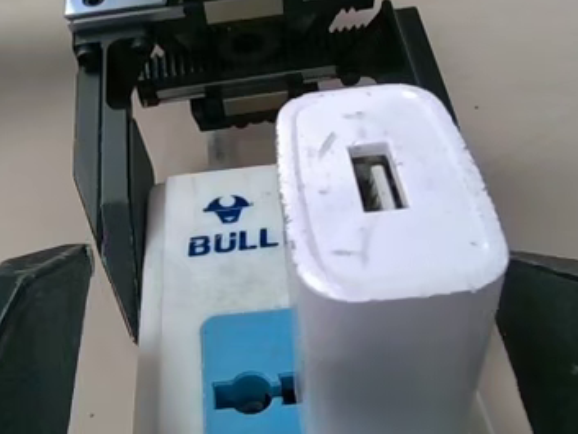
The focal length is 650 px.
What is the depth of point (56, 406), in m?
0.08
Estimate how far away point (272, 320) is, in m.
0.12
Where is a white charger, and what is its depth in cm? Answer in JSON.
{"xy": [397, 253], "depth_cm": 7.6}
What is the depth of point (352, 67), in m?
0.17
